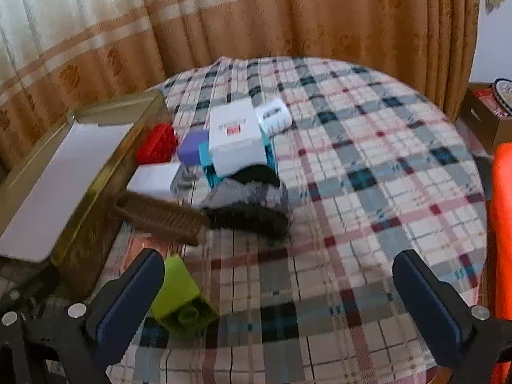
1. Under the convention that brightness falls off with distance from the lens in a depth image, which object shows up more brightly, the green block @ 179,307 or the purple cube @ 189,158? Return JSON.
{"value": "the green block"}
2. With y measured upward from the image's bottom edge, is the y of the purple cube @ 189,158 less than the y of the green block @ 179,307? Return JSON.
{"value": "no"}
